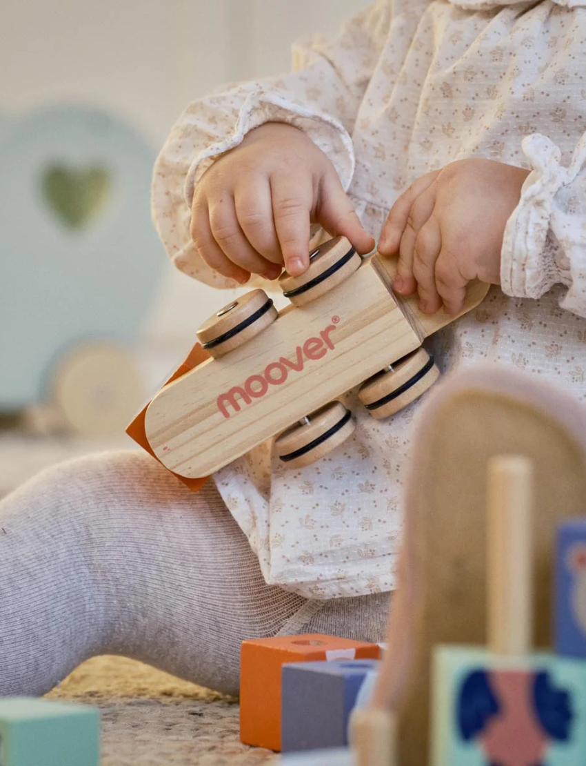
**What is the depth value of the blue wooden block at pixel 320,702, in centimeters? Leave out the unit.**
57.7

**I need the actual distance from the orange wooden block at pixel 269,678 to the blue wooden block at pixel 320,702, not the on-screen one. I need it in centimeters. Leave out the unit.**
7.3

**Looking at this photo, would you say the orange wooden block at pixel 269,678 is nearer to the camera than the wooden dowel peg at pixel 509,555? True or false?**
false

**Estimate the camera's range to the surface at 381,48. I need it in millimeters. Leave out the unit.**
842

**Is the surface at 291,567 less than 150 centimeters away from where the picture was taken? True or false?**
true

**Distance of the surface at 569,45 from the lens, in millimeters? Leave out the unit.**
735

